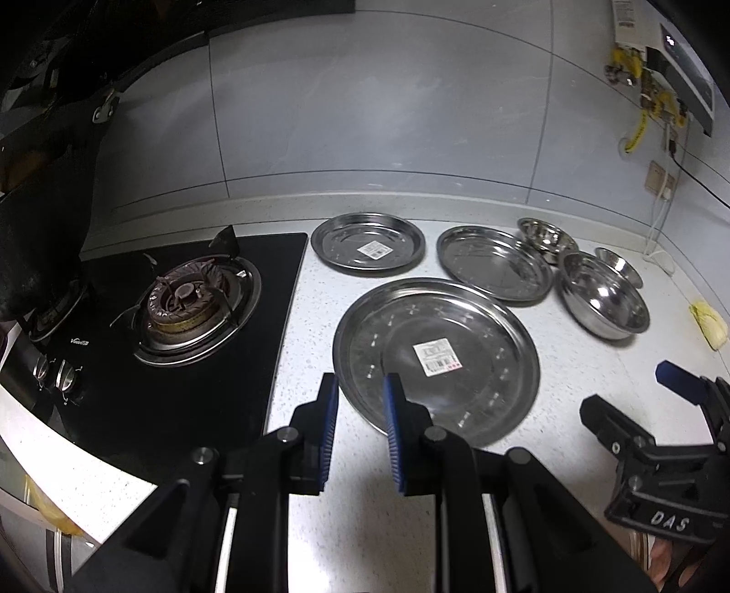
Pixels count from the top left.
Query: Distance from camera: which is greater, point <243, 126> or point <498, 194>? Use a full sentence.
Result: Ranking point <243, 126> and point <498, 194> by depth, the farther comes out as point <498, 194>.
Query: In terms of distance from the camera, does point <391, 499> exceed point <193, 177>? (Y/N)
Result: N
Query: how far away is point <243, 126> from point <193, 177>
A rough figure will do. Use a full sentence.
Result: In the real scene, point <193, 177> and point <243, 126> are separated by 144 millimeters, point to point.
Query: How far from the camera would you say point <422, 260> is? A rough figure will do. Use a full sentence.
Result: The camera is separated from point <422, 260> by 395 millimeters.
